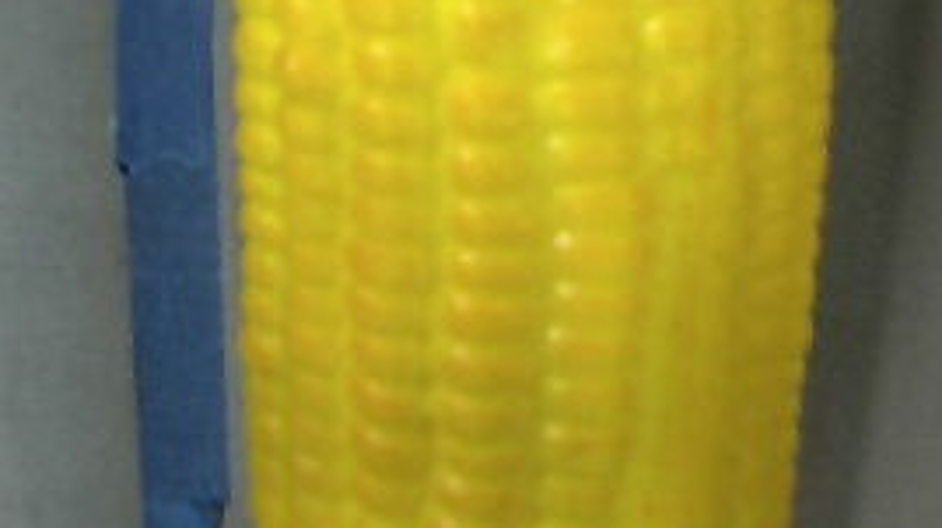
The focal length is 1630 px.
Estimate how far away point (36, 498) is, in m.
0.183
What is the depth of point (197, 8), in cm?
16.8
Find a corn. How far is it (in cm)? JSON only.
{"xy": [534, 19], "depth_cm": 12.2}
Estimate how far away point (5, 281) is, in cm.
17.6
